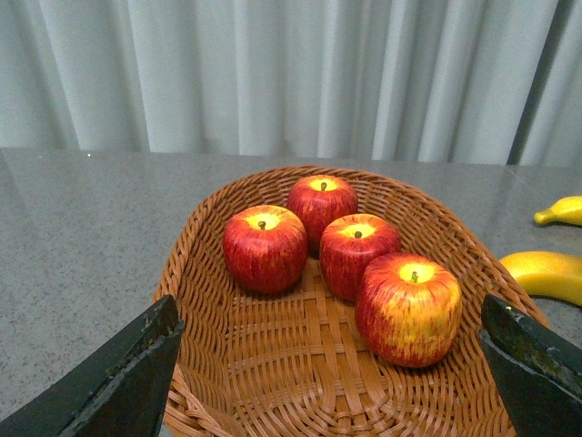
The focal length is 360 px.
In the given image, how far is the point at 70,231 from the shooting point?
41.8cm

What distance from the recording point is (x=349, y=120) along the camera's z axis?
2.112 ft

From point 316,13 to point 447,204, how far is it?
35.9cm

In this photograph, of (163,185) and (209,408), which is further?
(163,185)

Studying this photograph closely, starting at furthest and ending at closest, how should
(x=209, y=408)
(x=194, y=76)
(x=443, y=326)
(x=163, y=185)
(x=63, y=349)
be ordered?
(x=194, y=76)
(x=163, y=185)
(x=63, y=349)
(x=443, y=326)
(x=209, y=408)

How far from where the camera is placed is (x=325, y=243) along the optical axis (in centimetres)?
29.5

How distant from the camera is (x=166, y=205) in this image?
18.73 inches

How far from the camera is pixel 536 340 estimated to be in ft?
0.255

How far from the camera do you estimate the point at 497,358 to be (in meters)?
0.088

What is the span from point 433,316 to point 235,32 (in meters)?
0.513

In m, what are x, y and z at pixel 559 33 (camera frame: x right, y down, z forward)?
(0.404, -0.286, 0.541)

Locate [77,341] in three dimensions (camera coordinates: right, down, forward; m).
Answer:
(-0.164, 0.091, 0.277)

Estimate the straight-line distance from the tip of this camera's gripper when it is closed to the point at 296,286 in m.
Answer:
0.221

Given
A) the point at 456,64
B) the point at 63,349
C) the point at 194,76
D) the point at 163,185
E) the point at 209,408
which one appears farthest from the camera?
the point at 194,76

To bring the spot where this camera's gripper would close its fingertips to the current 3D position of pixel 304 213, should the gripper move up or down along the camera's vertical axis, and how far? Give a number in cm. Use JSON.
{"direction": "up", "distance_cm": 3.1}

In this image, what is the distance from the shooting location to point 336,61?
0.574 metres

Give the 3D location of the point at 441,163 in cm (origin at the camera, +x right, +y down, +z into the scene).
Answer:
(26.5, -10.6, 63.5)

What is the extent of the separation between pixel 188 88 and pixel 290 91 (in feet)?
0.583

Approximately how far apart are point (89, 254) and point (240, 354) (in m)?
0.224

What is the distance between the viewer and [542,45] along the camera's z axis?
541mm

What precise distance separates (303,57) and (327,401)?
0.550 metres

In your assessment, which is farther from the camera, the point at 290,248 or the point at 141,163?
the point at 141,163

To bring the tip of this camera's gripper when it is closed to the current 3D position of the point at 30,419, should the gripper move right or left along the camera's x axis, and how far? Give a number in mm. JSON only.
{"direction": "left", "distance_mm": 51}

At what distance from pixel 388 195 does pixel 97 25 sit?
0.552 m

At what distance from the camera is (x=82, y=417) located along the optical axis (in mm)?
59

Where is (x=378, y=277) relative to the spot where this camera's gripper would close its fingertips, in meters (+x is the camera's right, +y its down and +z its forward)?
(0.047, 0.012, 0.128)

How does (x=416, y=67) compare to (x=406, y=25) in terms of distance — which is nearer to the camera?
(x=406, y=25)
